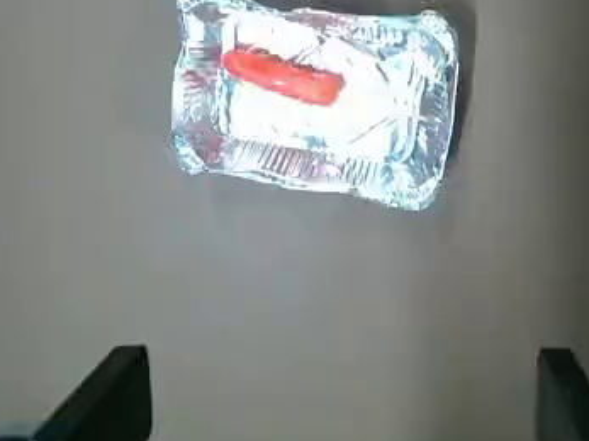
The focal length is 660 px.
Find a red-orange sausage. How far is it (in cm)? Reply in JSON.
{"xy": [309, 85], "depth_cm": 54.1}
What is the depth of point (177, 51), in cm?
56.4
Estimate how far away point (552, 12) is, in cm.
53.2
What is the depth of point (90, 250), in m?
0.615
